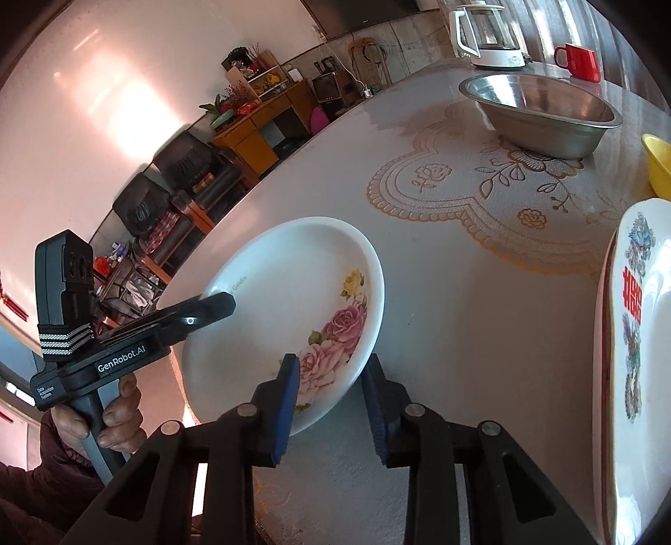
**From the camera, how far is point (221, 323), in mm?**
184 mm, roughly.

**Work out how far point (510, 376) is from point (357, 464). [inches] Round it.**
About 3 in apart.

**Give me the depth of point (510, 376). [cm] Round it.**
9 cm or so.

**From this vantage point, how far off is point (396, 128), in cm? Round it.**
Close to 28 cm.

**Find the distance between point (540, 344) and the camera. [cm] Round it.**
About 9 cm from the camera.

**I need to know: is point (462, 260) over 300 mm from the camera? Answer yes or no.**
No

